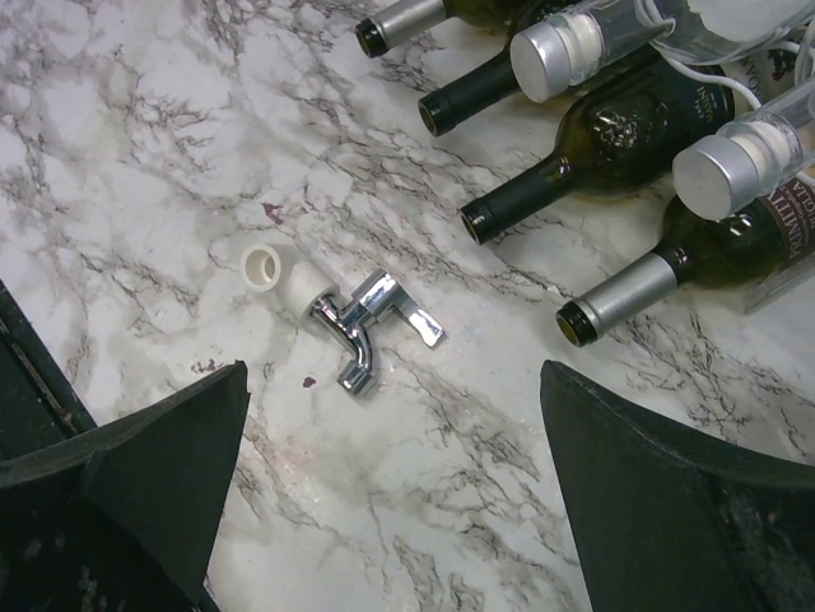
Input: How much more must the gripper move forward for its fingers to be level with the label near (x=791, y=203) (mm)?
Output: around 137 mm
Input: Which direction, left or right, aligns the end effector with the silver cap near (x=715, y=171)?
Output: right
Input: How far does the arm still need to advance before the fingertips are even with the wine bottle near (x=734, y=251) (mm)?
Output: around 126 mm
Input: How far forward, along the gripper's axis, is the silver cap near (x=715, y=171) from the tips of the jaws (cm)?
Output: around 8.3 cm
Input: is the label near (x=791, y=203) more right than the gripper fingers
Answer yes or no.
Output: yes
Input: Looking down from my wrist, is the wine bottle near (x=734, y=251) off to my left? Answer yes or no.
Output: no
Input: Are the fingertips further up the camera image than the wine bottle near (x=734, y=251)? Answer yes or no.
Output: no
